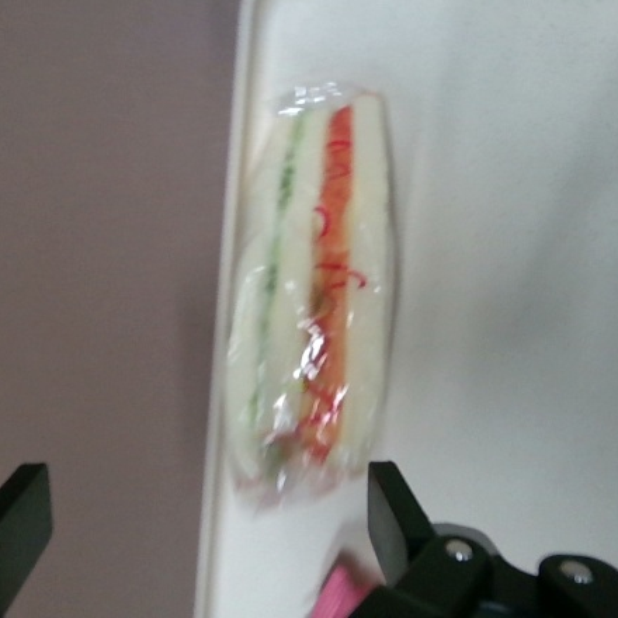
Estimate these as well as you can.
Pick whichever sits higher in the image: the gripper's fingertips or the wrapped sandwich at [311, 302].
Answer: The wrapped sandwich at [311, 302]
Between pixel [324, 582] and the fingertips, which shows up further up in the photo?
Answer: The fingertips
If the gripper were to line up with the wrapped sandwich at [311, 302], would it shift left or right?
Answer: Right
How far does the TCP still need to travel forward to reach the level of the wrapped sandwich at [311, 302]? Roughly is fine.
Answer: 3 in
